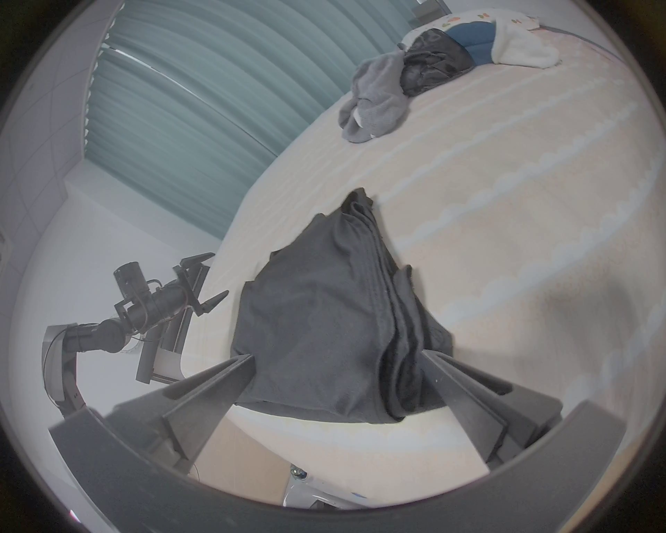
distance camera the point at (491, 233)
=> Roughly 10.6 cm.
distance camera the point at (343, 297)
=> Roughly 16.4 cm.
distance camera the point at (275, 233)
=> Roughly 39.7 cm.
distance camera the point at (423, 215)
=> Roughly 15.5 cm.
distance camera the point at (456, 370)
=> Roughly 6.3 cm.
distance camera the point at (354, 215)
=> Roughly 19.5 cm.
